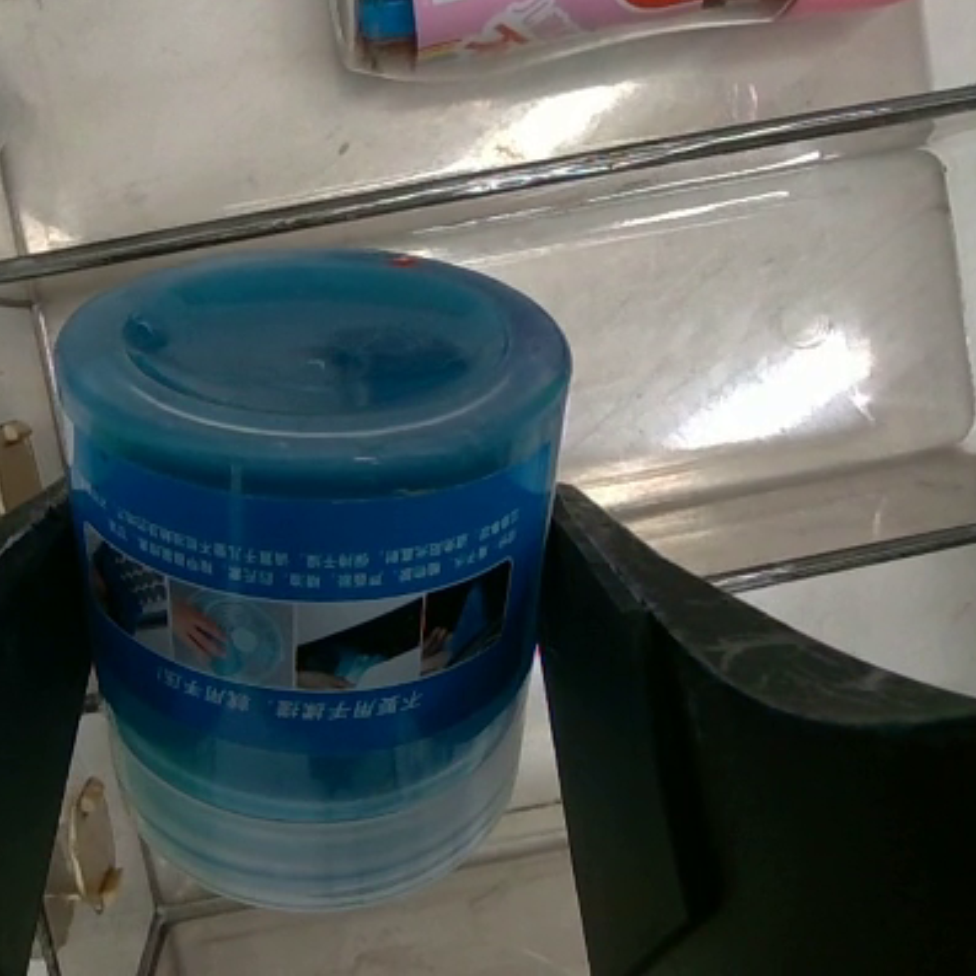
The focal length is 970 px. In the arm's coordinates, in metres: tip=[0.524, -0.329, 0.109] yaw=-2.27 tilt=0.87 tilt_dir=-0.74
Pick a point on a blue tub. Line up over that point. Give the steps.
Blue tub: at (313, 537)
Where the gripper would land: (320, 503)
Offset right in the image ≈ -0.001 m
Offset up in the image ≈ 0.003 m
Image right, in the arm's axes = (cos(yaw), sin(yaw)) = (cos(-2.27), sin(-2.27)) = (-0.644, -0.765)
Image up, in the arm's axes = (-sin(yaw), cos(yaw)) = (0.765, -0.644)
Move = offset right × image right + offset up × image up = -0.001 × (-0.644, -0.765) + 0.003 × (0.765, -0.644) = (0.003, -0.001) m
Goal = tip + move = (0.524, -0.329) + (0.003, -0.001) = (0.527, -0.330) m
Distance to move = √(0.003² + (-0.001)²) = 0.003 m
Already lined up (within 0.02 m)? 0.003 < 0.02, so yes
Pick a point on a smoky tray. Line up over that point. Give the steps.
Smoky tray: at (768, 414)
Where the gripper would land: (320, 503)
Offset right in the image ≈ 0.109 m
Offset up in the image ≈ 0.010 m
Image right, in the arm's axes = (cos(yaw), sin(yaw)) = (cos(-2.27), sin(-2.27)) = (-0.644, -0.765)
Image up, in the arm's axes = (-sin(yaw), cos(yaw)) = (0.765, -0.644)
Move = offset right × image right + offset up × image up = 0.109 × (-0.644, -0.765) + 0.010 × (0.765, -0.644) = (-0.063, -0.090) m
Goal = tip + move = (0.524, -0.329) + (-0.063, -0.090) = (0.461, -0.419) m
Distance to move = √((-0.063)² + (-0.090)²) = 0.110 m
Already lined up (within 0.02 m)? 0.110 ≥ 0.02, so no
